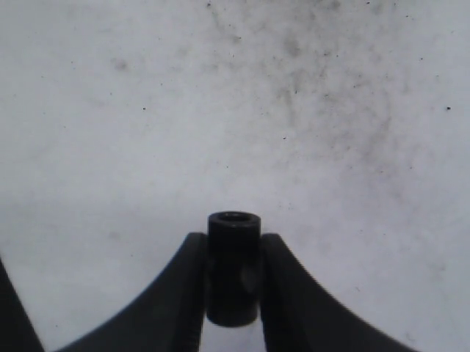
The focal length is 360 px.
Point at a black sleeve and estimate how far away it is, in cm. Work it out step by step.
Pixel: (233, 267)
Edge pixels: (234, 211), (234, 327)
Size in pixels = 327 - 211 = 116 px
Real size ≈ 3.5 cm
Distance = focal length * real size / size in pixels = 360 * 3.5 / 116 = 10.9 cm
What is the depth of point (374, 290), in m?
0.299
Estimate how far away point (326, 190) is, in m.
0.293
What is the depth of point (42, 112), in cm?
24.6
